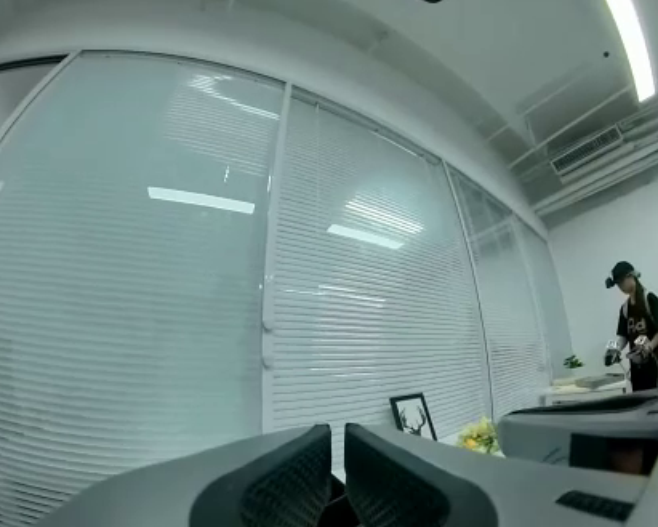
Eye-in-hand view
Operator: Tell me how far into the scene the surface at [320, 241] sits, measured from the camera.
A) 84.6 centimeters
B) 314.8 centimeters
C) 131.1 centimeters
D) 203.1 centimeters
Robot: A
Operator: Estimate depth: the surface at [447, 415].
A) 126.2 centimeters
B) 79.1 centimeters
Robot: B
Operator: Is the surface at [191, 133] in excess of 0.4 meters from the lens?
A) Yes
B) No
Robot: A
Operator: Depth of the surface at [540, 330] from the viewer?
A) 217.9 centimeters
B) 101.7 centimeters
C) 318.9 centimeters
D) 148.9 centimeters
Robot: D
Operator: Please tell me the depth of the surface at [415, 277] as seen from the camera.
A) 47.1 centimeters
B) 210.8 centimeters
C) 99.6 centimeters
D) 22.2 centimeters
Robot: C
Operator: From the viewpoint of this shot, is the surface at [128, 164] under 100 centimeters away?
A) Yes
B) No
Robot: A
